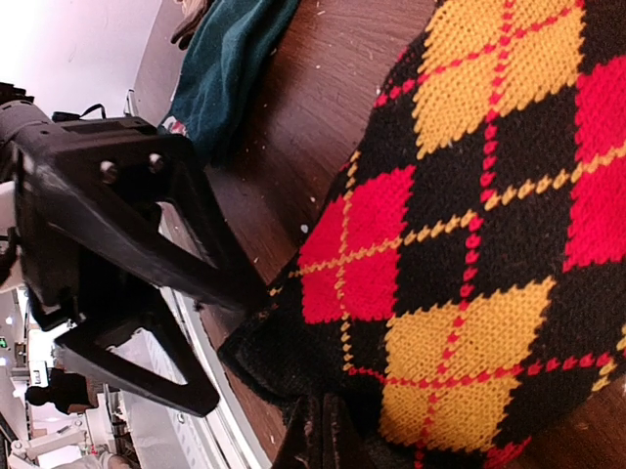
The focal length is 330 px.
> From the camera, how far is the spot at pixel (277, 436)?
The spot at pixel (277, 436) sits about 12.9 centimetres away.
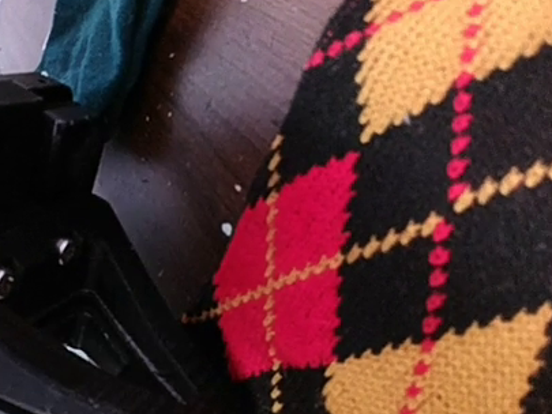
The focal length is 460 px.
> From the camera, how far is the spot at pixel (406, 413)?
The spot at pixel (406, 413) sits about 6.2 centimetres away.
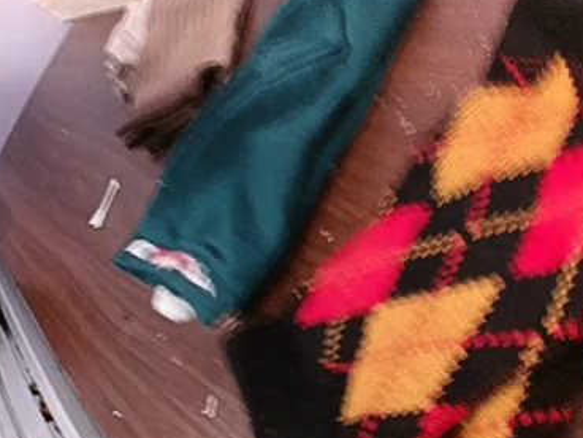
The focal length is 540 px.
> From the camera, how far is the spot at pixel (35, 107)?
The spot at pixel (35, 107) sits about 53.4 centimetres away.
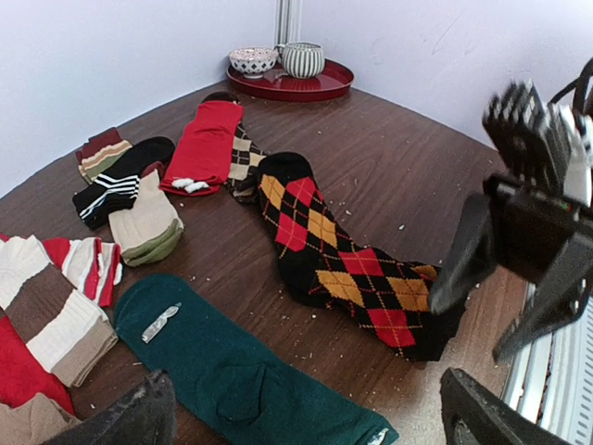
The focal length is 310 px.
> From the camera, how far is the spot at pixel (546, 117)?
The spot at pixel (546, 117) sits about 9.7 centimetres away.
